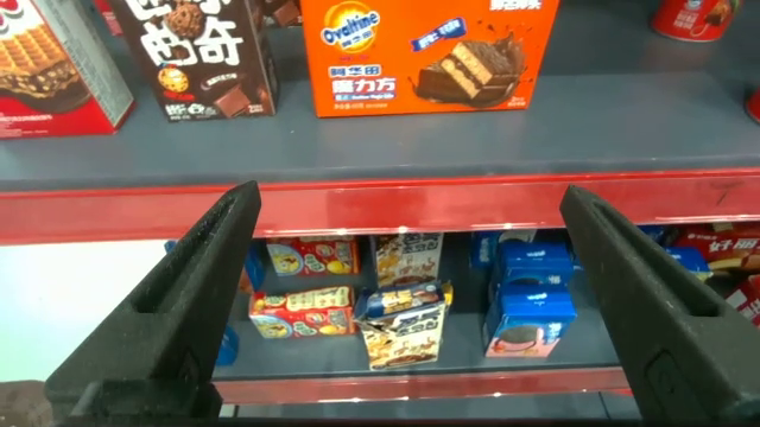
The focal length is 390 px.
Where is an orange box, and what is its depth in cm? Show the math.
Location: (420, 55)
Endpoints: (308, 58), (542, 58)
Span in pixels = 542 - 308 = 234 px
Physical span ≈ 17.1 cm
Distance = focal length · physical span / span in pixels = 390 · 17.1 / 234 = 28.5 cm
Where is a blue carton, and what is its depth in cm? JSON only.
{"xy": [529, 318], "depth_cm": 51.2}
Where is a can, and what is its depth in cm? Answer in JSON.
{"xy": [690, 19], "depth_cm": 38.0}
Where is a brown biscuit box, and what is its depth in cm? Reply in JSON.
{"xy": [196, 40], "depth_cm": 26.8}
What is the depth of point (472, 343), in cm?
61.4
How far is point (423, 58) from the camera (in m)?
0.282
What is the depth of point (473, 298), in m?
0.664
